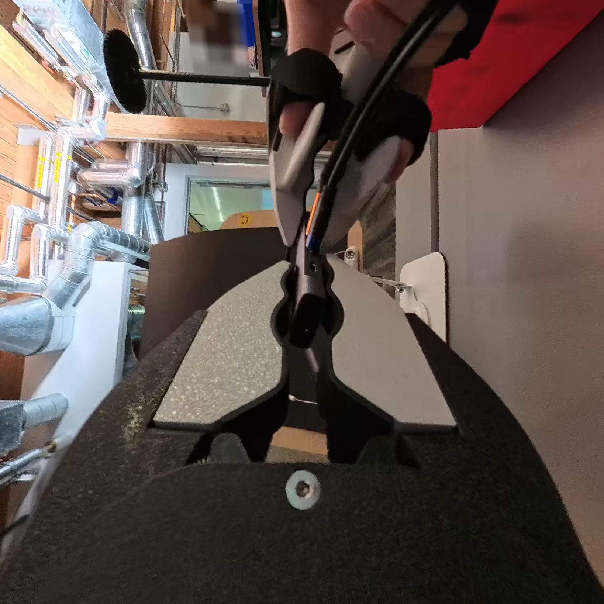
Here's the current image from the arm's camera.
Which is the more faraway one, the spot at column 180, row 283 or the spot at column 394, row 186?
When the spot at column 180, row 283 and the spot at column 394, row 186 are compared by camera distance, the farther is the spot at column 394, row 186.
What is the distance between the camera and the spot at column 268, row 180?
The spot at column 268, row 180 sits 410.9 cm from the camera.
distance from the spot at column 180, row 283 to the spot at column 407, row 182?
The spot at column 180, row 283 and the spot at column 407, row 182 are 46.3 cm apart.
So how far away from us is the spot at column 407, row 182 in this picture?
In camera coordinates, the spot at column 407, row 182 has a depth of 55.3 cm.
